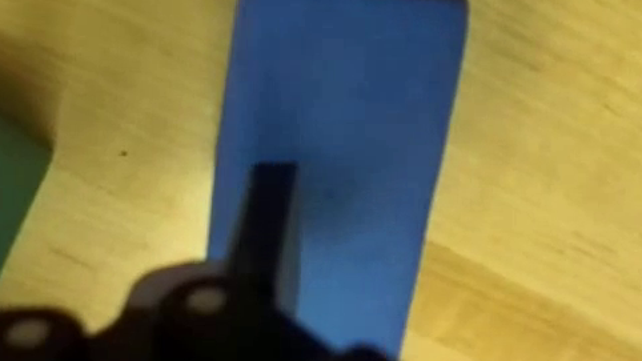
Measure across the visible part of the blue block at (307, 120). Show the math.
Physical size ≈ 3.7 cm
Edges: (223, 108), (445, 140)
Size in pixels = √((445 − 223)² + (140 − 108)²) = 224 px
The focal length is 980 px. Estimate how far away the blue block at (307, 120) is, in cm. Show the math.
Distance = focal length × physical size / size in pixels = 980 × 3.7 / 224 = 16.2 cm
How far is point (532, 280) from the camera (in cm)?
26.4
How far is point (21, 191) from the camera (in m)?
0.211
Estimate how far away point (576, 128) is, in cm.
24.9
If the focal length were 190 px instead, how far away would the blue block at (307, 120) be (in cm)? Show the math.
Distance = focal length × physical size / size in pixels = 190 × 3.7 / 224 = 3.1 cm
